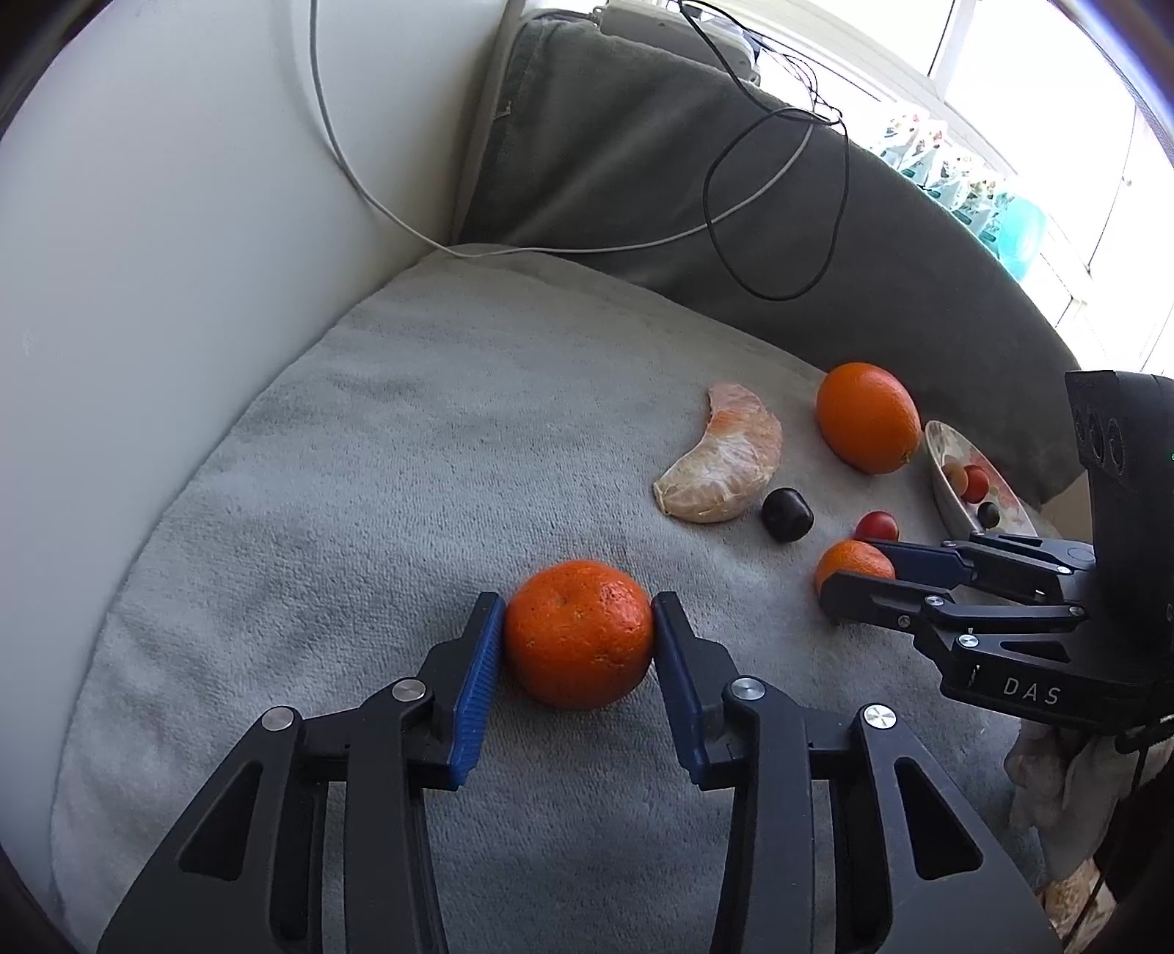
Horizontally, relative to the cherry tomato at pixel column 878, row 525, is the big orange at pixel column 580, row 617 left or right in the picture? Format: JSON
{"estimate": "left"}
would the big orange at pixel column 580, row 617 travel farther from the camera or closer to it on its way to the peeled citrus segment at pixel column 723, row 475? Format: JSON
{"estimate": "farther"}
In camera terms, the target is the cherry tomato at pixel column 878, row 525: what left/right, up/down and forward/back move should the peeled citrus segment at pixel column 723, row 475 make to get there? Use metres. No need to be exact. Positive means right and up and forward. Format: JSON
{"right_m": 0.09, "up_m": -0.02, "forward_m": 0.01}
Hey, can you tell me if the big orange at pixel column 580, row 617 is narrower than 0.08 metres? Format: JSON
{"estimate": true}
